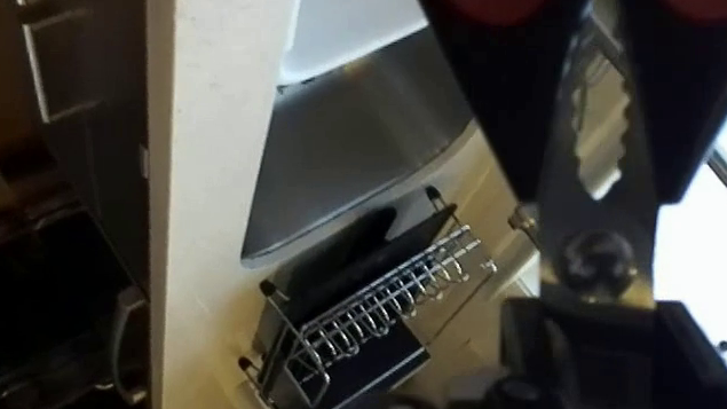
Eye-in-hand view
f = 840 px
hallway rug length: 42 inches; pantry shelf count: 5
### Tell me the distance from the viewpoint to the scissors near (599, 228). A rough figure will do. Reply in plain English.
Approximately 148 millimeters.

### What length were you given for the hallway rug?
42 inches

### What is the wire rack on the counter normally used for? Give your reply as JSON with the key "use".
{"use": "holding washed dishes while they drain and dry"}

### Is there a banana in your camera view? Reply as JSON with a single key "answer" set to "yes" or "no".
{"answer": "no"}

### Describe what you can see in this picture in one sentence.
A tilted view of a kitchen counter shows a metal sink beside a wire dish rack, with a dark tool with metal blades and serrated inner edges close to the camera on the right.

